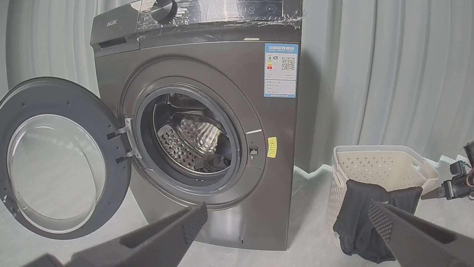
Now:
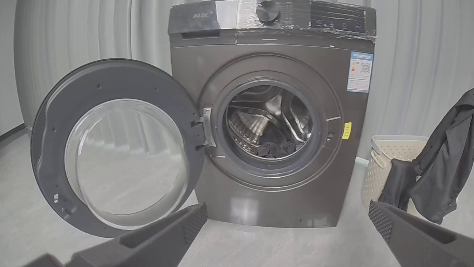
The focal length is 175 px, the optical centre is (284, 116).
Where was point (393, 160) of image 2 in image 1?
[348, 182]
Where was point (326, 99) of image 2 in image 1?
[241, 107]
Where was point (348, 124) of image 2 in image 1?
[272, 139]
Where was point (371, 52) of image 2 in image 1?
[296, 42]
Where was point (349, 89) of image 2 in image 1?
[267, 93]
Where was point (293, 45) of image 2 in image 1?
[192, 43]
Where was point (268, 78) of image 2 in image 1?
[174, 85]
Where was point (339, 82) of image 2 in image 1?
[254, 85]
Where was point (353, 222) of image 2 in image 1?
[309, 246]
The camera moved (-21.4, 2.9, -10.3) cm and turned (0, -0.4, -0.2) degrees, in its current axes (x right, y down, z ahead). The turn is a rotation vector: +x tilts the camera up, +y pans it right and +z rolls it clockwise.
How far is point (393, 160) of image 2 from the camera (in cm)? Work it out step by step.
Same point in image 1: (348, 182)
Lens distortion: too large to triangulate
Depth ≈ 58.1 cm
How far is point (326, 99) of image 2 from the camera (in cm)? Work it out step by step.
Same point in image 1: (241, 107)
Lens distortion: small
With the camera's turn undone = (241, 107) rotated by (0, 0.4, 0.2) degrees = (242, 107)
Parallax in x = 242 - 326 = -84 px
Pixels from centre = 242 - 284 = -42 px
Depth = (focal length × move right - pixels from centre × move ahead) / parallax = (175 × (-21.4) - (-42) × (-10.3)) / (-84) = (-3745 - 432.6) / (-84) = -4177.6 / (-84) = 49.7 cm
